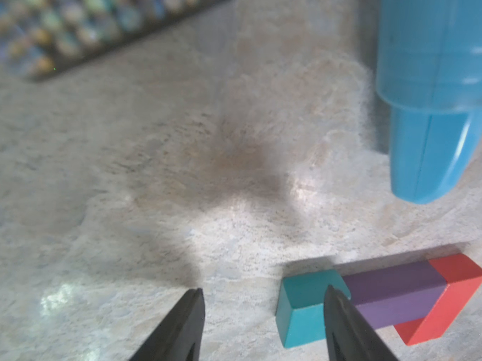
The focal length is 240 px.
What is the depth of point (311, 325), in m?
0.110
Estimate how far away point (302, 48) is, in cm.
6.5
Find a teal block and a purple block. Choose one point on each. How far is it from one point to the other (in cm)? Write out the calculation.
Teal block: at (299, 318), depth ≈ 10.5 cm
Purple block: at (396, 293), depth ≈ 11.7 cm
Difference in the image plane ≈ 5.0 cm
Depth difference = 11.7 − 10.5 = 1.2 cm
Distance = √(difference in the image plane² + depth difference²) = √(5.0² + 1.2²) = 5.1 cm
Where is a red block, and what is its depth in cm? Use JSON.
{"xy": [460, 271], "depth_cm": 13.2}
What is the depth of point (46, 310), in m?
0.086
